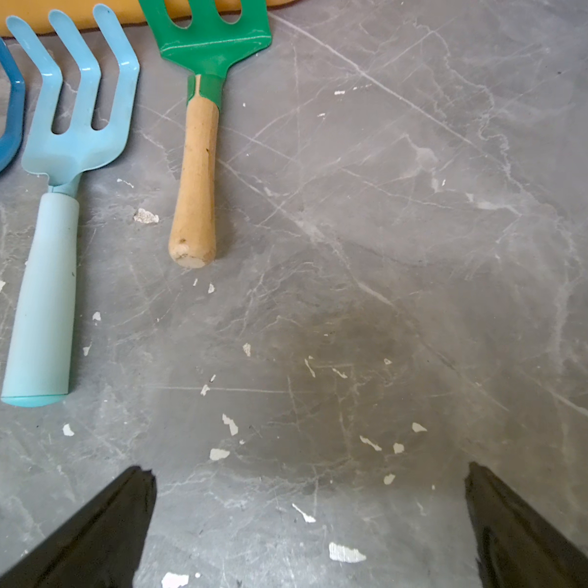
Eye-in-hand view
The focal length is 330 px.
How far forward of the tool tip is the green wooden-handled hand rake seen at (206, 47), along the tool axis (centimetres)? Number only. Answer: 19.3
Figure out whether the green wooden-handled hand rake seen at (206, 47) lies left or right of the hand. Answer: left
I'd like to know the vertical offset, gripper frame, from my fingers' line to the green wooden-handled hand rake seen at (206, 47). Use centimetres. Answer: up by 12.6
